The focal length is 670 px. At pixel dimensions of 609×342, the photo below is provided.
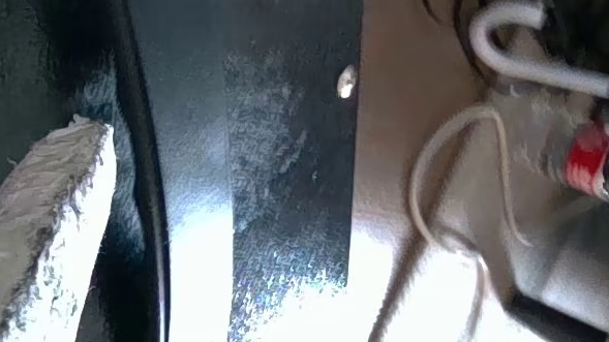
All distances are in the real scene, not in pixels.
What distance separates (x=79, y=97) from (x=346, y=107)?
92 millimetres

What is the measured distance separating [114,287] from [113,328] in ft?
0.04

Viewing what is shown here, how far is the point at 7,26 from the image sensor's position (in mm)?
140

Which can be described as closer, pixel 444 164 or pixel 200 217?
pixel 200 217

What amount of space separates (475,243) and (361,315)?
0.16 metres

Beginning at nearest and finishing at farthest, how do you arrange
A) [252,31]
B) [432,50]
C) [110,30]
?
[110,30]
[252,31]
[432,50]

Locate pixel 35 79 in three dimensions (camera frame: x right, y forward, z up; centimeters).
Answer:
(-6.0, 14.8, 2.0)

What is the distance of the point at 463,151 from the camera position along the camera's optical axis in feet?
1.90

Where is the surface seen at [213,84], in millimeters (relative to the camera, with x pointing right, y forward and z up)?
(-21, 157, 20)

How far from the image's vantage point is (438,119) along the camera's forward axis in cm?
53.8

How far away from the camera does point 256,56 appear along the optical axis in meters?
0.18

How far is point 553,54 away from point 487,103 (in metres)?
0.07

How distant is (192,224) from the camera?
6.50 inches

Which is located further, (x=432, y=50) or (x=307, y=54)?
(x=432, y=50)

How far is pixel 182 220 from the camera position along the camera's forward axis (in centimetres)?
16.2

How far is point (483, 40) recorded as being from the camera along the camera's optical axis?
0.51m

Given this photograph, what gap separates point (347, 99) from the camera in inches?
8.58

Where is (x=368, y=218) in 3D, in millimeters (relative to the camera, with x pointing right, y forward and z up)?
(51, 532, -38)

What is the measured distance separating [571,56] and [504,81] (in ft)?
0.20

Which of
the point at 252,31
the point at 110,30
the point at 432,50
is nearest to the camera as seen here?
the point at 110,30

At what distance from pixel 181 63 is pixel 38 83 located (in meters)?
0.03

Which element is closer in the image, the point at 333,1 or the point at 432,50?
the point at 333,1

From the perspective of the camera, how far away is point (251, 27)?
0.18m
